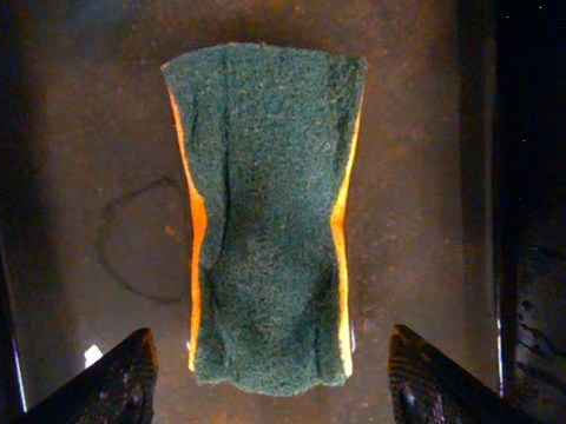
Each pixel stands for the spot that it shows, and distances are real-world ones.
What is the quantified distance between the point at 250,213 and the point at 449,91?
7.6 cm

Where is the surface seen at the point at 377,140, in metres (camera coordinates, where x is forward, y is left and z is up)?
(0.126, -0.031, 0.023)

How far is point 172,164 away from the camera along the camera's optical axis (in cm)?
12.7

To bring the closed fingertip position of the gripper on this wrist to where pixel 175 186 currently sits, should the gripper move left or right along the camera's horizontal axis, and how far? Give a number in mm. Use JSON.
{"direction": "left", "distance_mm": 33}

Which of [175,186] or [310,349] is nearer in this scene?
[310,349]

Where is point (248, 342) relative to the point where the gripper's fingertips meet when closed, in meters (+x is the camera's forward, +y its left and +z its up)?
(0.010, 0.006, -0.002)

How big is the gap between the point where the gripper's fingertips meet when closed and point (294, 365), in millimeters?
15

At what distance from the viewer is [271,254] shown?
10.2 centimetres

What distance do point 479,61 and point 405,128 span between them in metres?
0.03

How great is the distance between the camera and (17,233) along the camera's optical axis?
130 millimetres

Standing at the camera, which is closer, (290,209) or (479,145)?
(290,209)

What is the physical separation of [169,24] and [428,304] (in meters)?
0.13

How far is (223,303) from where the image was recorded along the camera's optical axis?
105 mm

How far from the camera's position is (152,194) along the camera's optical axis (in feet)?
0.42

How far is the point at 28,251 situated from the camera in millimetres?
131

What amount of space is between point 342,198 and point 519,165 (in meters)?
0.06

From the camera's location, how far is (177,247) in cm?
13.1

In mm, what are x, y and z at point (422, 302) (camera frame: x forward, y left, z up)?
(132, -48, -31)

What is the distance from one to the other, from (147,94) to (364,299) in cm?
10.0

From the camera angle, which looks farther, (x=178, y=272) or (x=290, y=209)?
(x=178, y=272)

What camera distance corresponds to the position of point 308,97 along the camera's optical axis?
9.7cm

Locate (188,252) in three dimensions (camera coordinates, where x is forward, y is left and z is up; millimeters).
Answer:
(131, 33, -14)

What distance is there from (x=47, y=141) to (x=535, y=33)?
15.2 cm

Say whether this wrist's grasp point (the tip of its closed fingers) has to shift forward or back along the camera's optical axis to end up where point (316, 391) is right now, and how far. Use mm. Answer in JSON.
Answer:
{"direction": "forward", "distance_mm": 41}

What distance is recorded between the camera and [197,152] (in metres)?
0.10
